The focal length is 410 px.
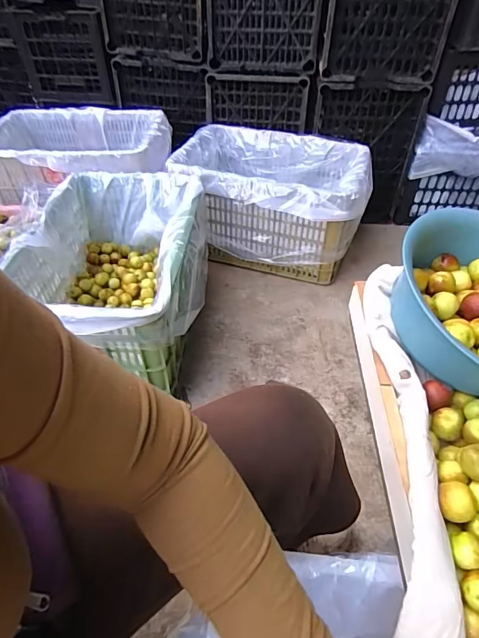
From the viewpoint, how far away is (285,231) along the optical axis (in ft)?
3.927

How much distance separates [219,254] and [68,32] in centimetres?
93.7

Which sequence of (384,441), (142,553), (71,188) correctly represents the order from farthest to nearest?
(71,188) > (384,441) > (142,553)

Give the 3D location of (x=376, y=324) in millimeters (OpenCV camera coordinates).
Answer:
(184, 8, 546)

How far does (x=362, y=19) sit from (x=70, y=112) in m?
0.969

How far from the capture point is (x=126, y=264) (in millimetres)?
1181

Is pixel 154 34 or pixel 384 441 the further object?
pixel 154 34

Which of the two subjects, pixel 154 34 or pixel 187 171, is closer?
pixel 187 171

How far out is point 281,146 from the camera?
4.375 ft

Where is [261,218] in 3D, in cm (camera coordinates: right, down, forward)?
(6.4, -29.6, 119.9)

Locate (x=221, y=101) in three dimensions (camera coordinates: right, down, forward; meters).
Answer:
(-0.061, -0.736, 1.373)

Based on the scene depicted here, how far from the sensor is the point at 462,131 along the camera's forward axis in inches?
50.97

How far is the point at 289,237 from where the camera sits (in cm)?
121.0

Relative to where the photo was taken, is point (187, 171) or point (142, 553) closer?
point (142, 553)

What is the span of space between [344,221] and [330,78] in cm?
48.2

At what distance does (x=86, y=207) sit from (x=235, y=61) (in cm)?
68.2

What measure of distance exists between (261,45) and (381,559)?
139.3 cm

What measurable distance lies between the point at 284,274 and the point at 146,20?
0.952m

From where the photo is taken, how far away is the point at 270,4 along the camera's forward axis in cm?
119.9

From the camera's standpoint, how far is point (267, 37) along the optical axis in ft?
4.100

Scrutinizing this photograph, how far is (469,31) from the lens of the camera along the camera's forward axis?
111.6 centimetres

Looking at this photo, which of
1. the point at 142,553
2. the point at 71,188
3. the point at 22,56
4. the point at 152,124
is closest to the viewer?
the point at 142,553

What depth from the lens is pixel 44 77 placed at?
1.475 metres
